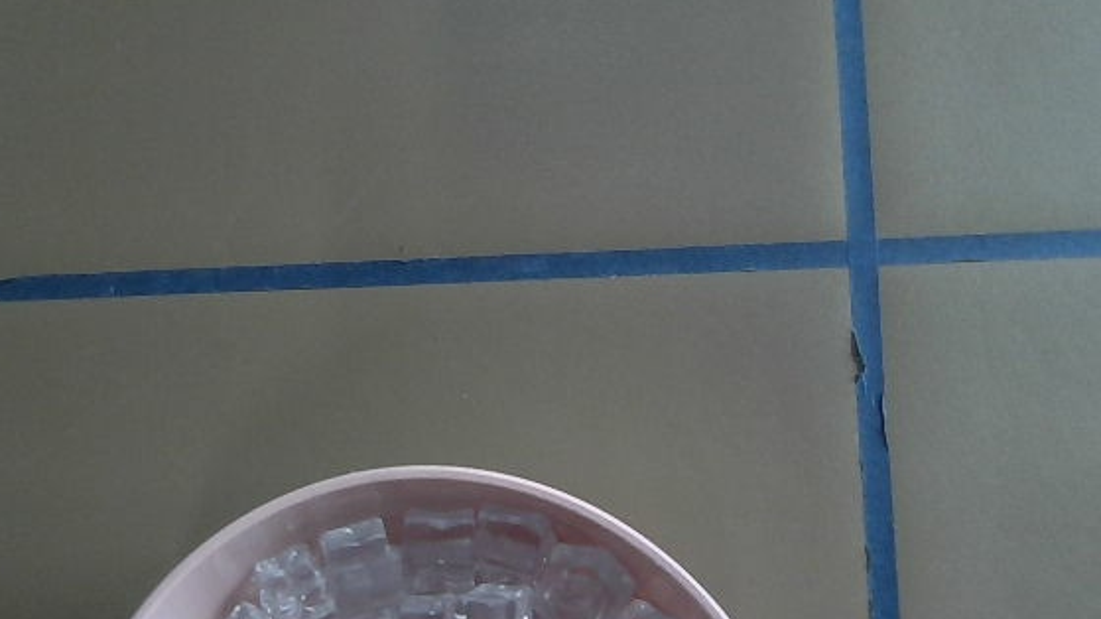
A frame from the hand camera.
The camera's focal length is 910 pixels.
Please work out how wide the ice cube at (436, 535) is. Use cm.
2.3 cm
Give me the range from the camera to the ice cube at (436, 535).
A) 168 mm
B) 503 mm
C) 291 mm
C
